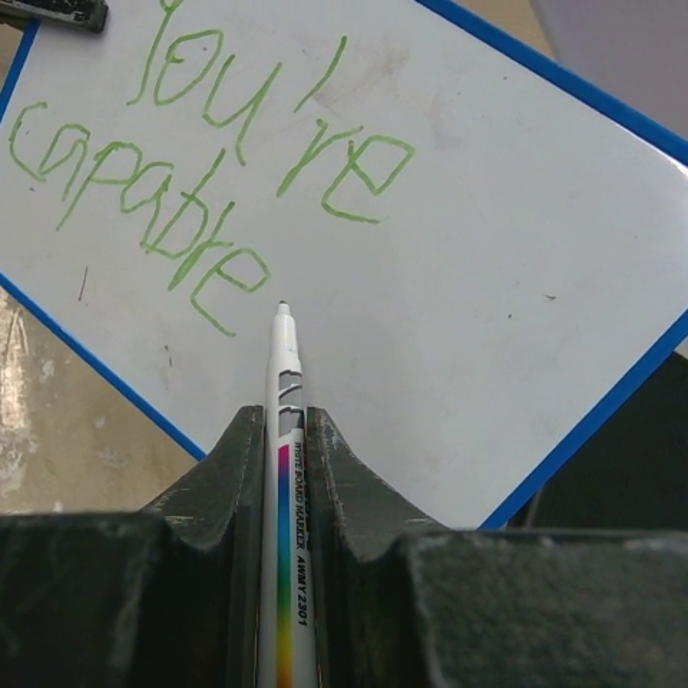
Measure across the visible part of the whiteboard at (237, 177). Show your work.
Real size ≈ 30.0 cm
Edge pixels: (21, 48), (617, 405)
Apparent size = √((617 - 21)² + (405 - 48)²) = 695 px
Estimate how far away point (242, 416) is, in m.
0.134
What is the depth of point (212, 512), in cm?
8.1
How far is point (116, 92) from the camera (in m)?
0.252
